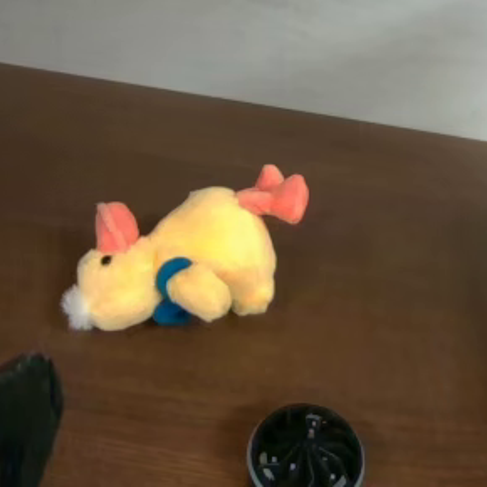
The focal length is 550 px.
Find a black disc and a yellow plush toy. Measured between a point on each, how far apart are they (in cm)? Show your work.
Black disc: at (306, 450), depth ~ 23.2 cm
Yellow plush toy: at (172, 276), depth ~ 29.2 cm
Gap across the image ~ 9.8 cm
Depth gap = 29.2 - 23.2 = 6.0 cm
Straight-line distance = sqrt(gap across the image**2 + depth gap**2) = sqrt(9.8**2 + 6.0**2) = 11.5 cm
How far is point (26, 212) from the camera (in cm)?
39.4
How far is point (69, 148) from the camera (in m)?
0.482
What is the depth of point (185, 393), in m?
0.281
